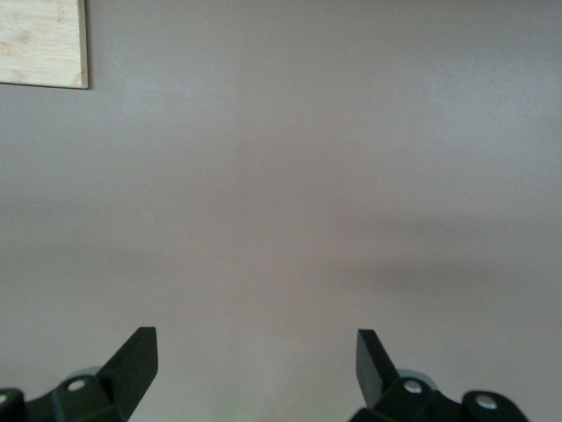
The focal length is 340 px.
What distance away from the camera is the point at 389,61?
19.85 inches

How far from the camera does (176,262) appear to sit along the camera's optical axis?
1.892 feet

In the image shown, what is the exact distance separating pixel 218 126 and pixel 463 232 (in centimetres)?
43.2

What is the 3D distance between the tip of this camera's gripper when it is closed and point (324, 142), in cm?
41.0

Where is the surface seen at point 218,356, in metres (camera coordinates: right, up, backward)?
(-0.118, -0.260, -0.612)

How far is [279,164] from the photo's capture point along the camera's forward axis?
0.54 m

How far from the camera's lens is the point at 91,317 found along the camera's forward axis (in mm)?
601

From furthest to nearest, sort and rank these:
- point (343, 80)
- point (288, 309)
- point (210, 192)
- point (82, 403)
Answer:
point (288, 309), point (210, 192), point (343, 80), point (82, 403)

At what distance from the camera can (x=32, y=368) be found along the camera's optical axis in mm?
625

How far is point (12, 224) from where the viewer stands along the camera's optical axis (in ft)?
1.86

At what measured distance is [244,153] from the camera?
536 millimetres

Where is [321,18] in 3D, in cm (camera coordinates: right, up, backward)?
(5.6, 28.4, -49.4)

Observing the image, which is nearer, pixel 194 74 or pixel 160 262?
pixel 194 74

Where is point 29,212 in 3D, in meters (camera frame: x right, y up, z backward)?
(-0.424, 0.000, -0.563)

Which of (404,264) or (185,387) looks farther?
(185,387)

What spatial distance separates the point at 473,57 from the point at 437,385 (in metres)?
0.56

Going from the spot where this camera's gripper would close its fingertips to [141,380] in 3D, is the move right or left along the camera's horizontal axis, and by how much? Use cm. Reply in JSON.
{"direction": "left", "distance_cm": 4.6}

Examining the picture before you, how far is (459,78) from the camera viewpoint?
1.664 ft

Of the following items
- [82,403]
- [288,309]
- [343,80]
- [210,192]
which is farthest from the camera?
[288,309]

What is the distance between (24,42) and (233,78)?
310 millimetres

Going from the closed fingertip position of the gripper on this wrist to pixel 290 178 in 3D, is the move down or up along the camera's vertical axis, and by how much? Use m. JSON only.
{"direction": "up", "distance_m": 0.113}

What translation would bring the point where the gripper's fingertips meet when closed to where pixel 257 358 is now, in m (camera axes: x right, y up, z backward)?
(-0.035, -0.203, -0.447)

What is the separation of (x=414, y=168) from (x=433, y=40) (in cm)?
18.9

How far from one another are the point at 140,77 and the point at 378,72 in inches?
14.22

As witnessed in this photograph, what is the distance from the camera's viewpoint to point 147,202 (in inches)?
21.88

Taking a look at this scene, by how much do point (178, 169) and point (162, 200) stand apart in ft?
0.19
